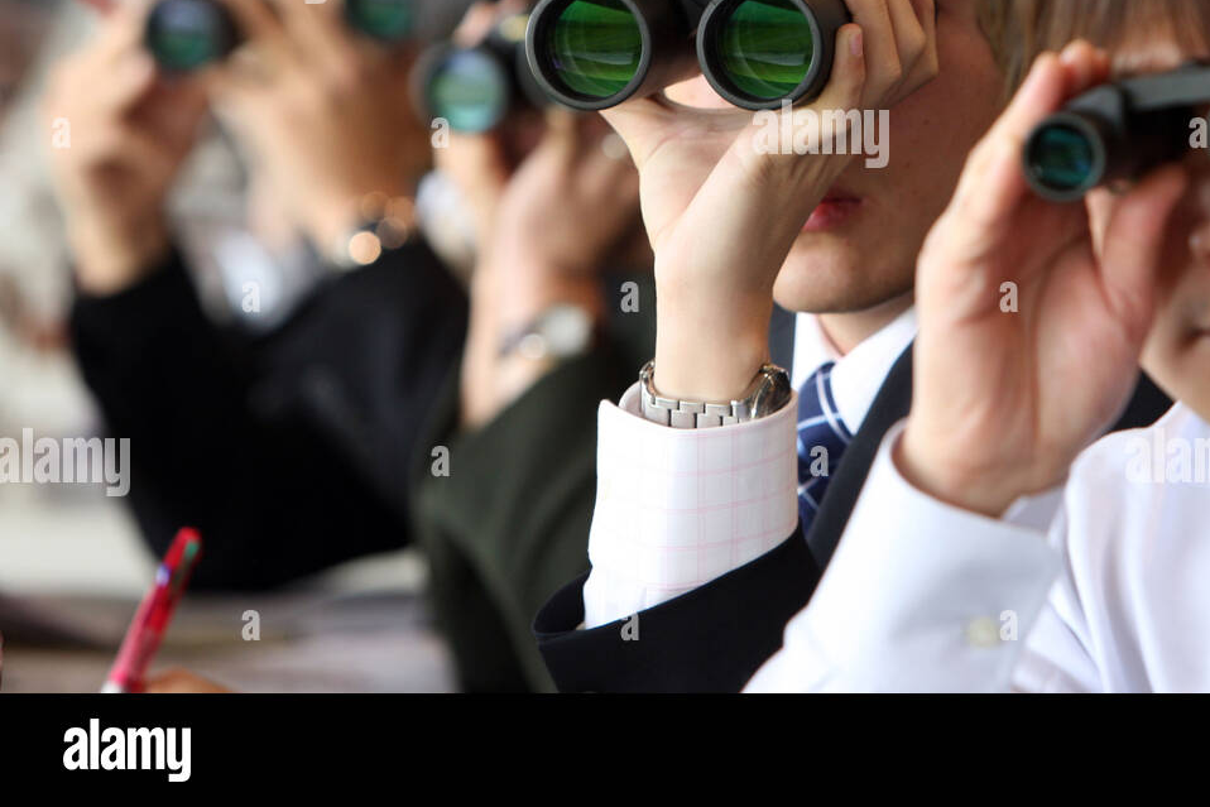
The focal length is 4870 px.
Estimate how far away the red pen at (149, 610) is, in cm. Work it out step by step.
Edge pixels: (190, 527), (120, 692)
True size parallel to the image plane ≈ 7.1 cm
Size in the image = √((190 - 120)² + (692 - 527)²) = 179 px
Depth = focal length × true size / size in the image = 4870 × 7.1 / 179 = 193.2 cm
